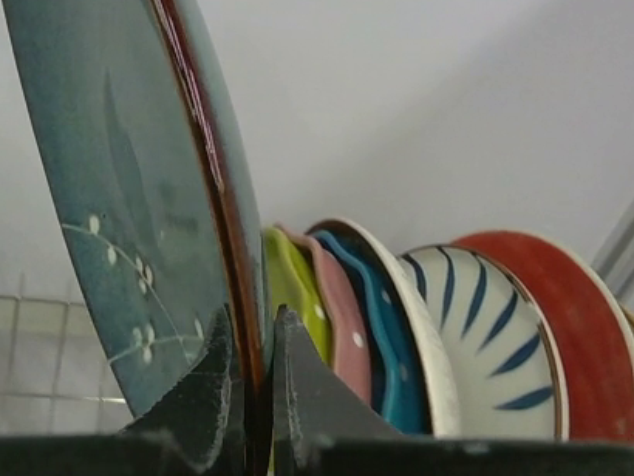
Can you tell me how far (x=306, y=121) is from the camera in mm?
389

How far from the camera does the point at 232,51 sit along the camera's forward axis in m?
0.352

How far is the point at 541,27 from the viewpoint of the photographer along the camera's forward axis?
399mm

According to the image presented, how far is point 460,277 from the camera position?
0.362 m

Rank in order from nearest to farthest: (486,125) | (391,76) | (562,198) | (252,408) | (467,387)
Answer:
(252,408), (467,387), (391,76), (486,125), (562,198)

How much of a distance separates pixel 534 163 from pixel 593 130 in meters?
0.047

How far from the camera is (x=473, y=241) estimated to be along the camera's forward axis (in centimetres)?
38.2

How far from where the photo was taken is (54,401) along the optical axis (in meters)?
0.455

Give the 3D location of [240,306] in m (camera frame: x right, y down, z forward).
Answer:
(-0.014, 0.012, 0.107)

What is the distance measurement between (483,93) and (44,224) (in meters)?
0.302

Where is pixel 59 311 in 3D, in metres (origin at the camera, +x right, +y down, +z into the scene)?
(-0.172, 0.049, 0.390)

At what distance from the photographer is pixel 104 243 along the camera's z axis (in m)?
0.200

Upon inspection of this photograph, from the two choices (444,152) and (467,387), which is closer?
(467,387)

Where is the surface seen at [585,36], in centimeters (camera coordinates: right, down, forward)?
(17.7, -13.3, 41.2)

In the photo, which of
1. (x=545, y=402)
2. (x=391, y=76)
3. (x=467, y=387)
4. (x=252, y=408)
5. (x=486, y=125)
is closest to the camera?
(x=252, y=408)

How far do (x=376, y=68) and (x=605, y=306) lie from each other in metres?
0.190

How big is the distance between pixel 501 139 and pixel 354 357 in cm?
24.8

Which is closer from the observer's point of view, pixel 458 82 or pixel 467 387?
pixel 467 387

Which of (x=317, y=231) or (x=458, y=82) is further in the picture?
(x=458, y=82)

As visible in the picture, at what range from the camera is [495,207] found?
1.546 ft

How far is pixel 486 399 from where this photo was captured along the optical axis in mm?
313

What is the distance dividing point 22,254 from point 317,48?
9.09 inches

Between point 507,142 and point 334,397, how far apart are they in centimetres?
38.6
